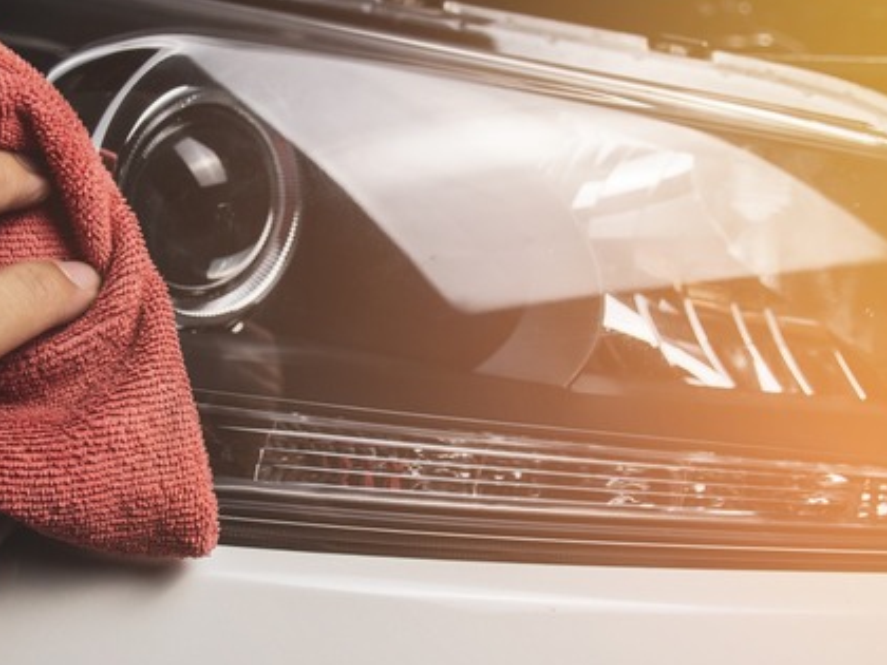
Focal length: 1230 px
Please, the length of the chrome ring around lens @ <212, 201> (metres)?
0.083 m
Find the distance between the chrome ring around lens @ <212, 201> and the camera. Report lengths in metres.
0.434 m
